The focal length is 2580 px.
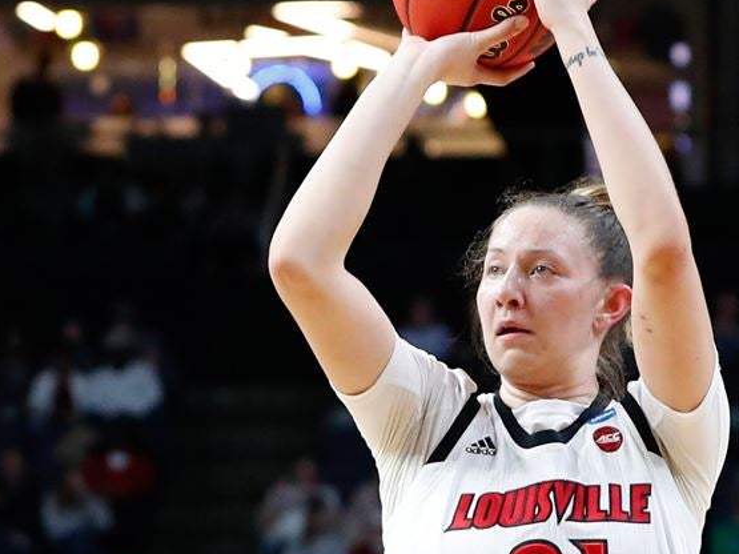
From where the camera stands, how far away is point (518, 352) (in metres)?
3.88

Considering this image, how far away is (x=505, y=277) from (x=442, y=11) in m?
0.45

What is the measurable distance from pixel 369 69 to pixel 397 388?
15802 mm

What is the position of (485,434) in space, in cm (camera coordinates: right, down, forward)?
(17, 24, 389)

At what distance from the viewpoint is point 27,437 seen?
54.1 feet

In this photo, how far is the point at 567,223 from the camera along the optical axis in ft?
12.8

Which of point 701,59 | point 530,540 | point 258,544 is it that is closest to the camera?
point 530,540

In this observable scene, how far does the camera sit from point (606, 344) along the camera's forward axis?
4.26 meters

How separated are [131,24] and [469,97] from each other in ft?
10.3

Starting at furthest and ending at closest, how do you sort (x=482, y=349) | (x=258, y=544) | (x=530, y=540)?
1. (x=258, y=544)
2. (x=482, y=349)
3. (x=530, y=540)

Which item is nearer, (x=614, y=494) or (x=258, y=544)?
(x=614, y=494)

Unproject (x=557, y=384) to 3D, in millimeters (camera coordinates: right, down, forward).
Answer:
(288, 164, 3955)

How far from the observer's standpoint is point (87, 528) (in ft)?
52.0

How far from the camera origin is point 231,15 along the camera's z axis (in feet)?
65.6

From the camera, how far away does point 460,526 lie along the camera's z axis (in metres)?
3.78

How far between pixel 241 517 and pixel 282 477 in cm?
40

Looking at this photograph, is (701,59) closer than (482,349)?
No

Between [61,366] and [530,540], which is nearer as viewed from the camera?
[530,540]

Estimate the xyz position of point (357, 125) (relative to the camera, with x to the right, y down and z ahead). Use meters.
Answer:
(-0.02, -0.22, 3.75)

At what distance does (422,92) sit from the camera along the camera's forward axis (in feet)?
12.4

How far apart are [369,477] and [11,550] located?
7.43ft

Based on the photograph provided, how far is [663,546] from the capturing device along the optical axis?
3776 mm

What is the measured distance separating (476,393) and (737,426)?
11946mm
